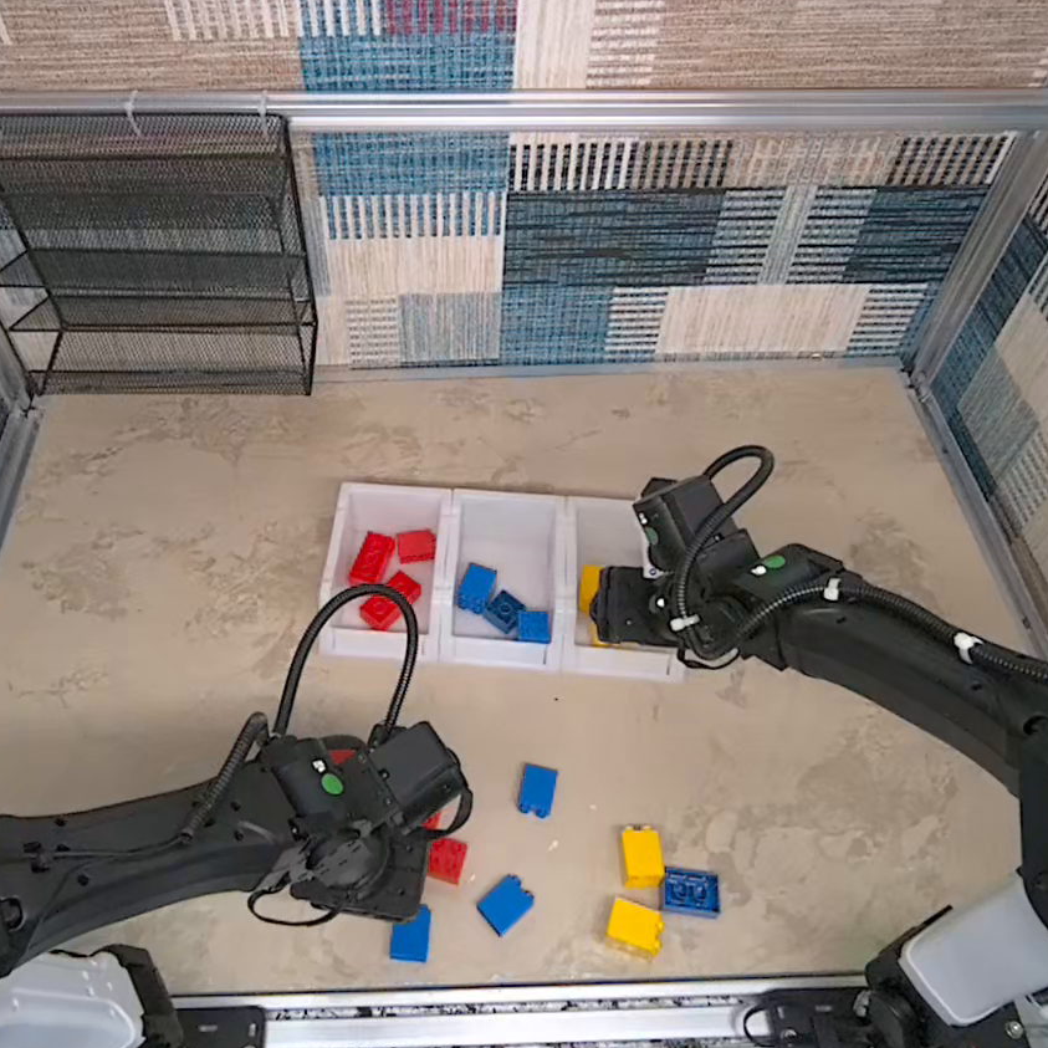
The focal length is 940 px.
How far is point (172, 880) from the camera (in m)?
0.511
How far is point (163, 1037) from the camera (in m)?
0.648
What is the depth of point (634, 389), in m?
1.214
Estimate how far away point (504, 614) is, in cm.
97.7
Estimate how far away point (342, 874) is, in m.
0.618
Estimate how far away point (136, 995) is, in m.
0.645
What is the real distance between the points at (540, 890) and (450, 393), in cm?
60.4
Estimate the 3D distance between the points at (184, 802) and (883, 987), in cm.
51.2
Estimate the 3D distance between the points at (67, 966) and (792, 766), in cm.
65.1
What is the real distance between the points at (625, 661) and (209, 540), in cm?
48.1
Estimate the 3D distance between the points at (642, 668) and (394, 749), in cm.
34.8
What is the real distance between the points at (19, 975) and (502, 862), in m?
0.435
